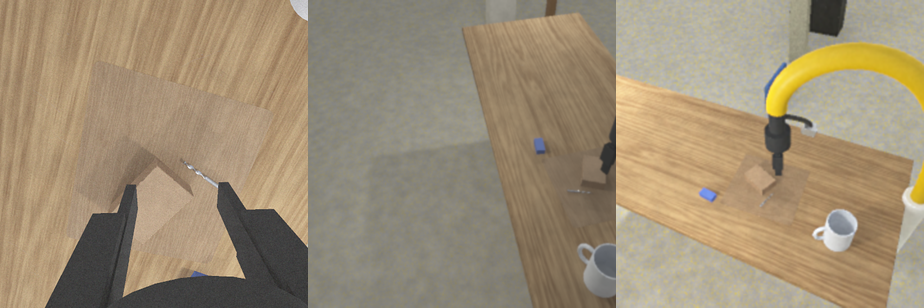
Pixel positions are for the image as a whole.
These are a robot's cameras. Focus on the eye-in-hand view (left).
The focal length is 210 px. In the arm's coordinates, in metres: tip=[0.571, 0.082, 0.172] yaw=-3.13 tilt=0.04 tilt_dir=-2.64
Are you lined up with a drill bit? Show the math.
Drill bit: at (201, 174)
Going straight down, the gripper lands at: (166, 147)
Error right in the picture: about 0.046 m
Error up in the picture: about -0.038 m
Picture right, in the arm's axes = (cos(yaw), sin(yaw)) = (cos(-3.13), sin(-3.13)) = (-1.000, -0.012)
Picture up, in the arm's axes = (-sin(yaw), cos(yaw)) = (0.012, -1.000)
Move = error right * picture right + error up * picture up = 0.046 * (-1.000, -0.012) + (-0.038) * (0.012, -1.000) = (-0.046, 0.037) m
Goal = tip + move = (0.571, 0.082) + (-0.046, 0.037) = (0.525, 0.119) m
Distance to move = sqrt((-0.046)^2 + 0.037^2) = 0.059 m
Lined up (within 0.02 m)? 0.059 >= 0.02, so no
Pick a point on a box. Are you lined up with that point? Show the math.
Box: at (156, 198)
Going straight down, the gripper lands at: (166, 147)
Error right in the picture: about -0.016 m
Error up in the picture: about -0.057 m
Picture right, in the arm's axes = (cos(yaw), sin(yaw)) = (cos(-3.13), sin(-3.13)) = (-1.000, -0.012)
Picture up, in the arm's axes = (-sin(yaw), cos(yaw)) = (0.012, -1.000)
Move = error right * picture right + error up * picture up = -0.016 * (-1.000, -0.012) + (-0.057) * (0.012, -1.000) = (0.015, 0.057) m
Goal = tip + move = (0.571, 0.082) + (0.015, 0.057) = (0.586, 0.139) m
Distance to move = sqrt(0.015^2 + 0.057^2) = 0.059 m
Lined up (within 0.02 m)? 0.059 >= 0.02, so no
